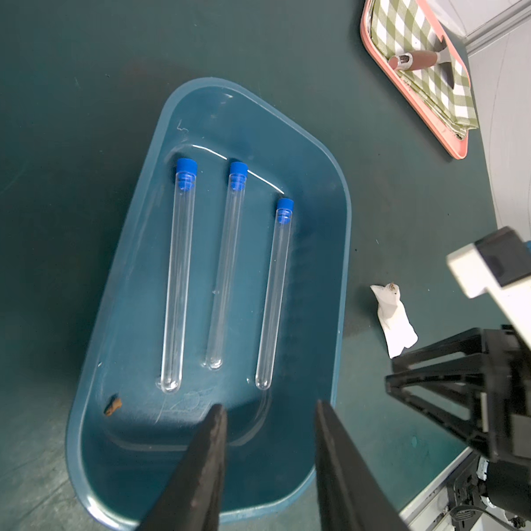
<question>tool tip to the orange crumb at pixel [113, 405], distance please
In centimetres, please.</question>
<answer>approx. 13.8 cm</answer>
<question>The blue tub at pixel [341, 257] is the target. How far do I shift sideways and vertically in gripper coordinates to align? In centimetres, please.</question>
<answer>5.8 cm right and 2.0 cm down</answer>
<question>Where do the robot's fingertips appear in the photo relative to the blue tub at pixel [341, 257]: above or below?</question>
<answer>below</answer>
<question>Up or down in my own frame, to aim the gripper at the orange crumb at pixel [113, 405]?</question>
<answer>down</answer>
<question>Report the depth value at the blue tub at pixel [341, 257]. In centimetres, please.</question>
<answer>approx. 24.0 cm</answer>
